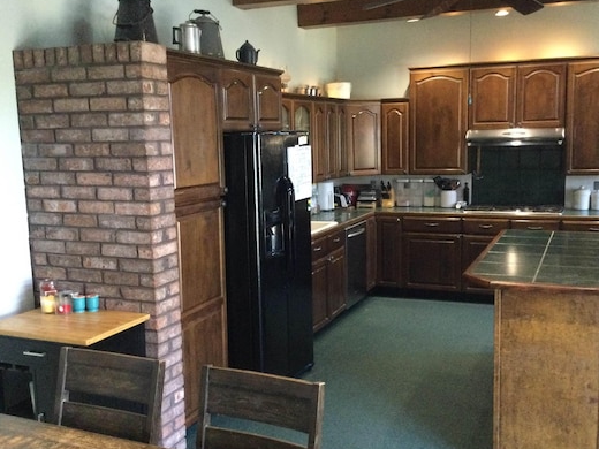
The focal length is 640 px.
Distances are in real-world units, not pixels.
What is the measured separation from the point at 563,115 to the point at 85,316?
15.5 ft

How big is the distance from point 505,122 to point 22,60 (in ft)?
14.6

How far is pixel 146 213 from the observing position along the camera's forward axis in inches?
120

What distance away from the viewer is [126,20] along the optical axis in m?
3.28

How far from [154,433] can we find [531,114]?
5157mm

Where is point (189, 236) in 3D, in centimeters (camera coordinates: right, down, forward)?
(-59, 7, 345)

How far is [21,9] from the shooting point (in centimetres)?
324

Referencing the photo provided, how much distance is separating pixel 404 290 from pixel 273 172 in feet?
10.4

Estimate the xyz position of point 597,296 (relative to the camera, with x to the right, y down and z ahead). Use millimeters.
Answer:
(1318, 318, 2767)

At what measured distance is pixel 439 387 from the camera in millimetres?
4154

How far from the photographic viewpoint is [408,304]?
630cm

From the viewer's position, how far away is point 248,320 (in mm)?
3838

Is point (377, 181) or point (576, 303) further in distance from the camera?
point (377, 181)

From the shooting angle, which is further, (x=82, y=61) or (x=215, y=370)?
(x=82, y=61)

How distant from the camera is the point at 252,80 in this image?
3.98 meters

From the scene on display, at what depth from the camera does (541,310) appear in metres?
2.87

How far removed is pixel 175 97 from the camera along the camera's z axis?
128 inches

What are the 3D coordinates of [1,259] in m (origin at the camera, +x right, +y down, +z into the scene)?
(-1.46, 0.17, 3.18)

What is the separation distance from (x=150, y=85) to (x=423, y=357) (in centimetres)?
288

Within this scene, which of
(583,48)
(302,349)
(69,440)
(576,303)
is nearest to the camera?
(69,440)

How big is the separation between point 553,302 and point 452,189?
3.83 m

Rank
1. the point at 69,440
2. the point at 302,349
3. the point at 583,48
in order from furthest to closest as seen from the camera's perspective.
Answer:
the point at 583,48 → the point at 302,349 → the point at 69,440
